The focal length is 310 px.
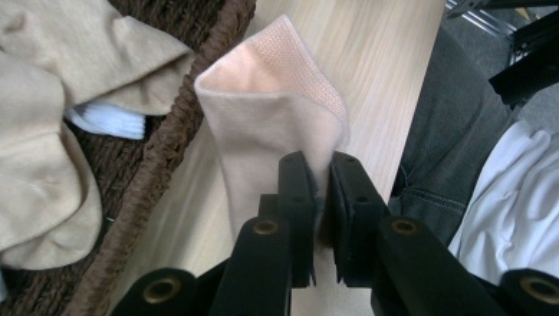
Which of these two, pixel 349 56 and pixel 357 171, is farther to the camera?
pixel 349 56

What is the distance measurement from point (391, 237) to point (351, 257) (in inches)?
0.67

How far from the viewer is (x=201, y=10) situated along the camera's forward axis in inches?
9.07

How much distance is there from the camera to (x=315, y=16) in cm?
26.4

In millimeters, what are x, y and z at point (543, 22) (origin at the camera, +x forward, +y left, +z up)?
(1082, -941, 484)

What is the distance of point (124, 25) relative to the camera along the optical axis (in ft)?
0.62

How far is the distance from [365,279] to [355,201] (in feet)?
0.07

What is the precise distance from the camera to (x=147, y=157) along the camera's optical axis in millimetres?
113

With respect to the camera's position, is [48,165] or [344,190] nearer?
[344,190]

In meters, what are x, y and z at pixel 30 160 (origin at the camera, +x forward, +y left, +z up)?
(0.171, 0.136, -0.001)

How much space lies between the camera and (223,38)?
12.0 centimetres

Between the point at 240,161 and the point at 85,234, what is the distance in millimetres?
117

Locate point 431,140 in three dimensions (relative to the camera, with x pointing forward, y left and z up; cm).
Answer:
(37.4, -18.6, 2.2)

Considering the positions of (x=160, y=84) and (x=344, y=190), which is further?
(x=160, y=84)

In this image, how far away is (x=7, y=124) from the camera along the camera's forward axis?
16.5 centimetres

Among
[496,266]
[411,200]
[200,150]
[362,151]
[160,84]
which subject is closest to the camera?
[160,84]

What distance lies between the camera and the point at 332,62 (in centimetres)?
26.4

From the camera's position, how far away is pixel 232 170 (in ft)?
0.49

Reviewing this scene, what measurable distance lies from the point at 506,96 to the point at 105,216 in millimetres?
561

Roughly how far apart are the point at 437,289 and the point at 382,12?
29.1cm

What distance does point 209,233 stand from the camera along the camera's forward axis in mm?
219

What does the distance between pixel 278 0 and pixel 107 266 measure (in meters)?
0.23

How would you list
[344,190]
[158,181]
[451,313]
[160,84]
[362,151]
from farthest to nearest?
1. [362,151]
2. [160,84]
3. [158,181]
4. [344,190]
5. [451,313]
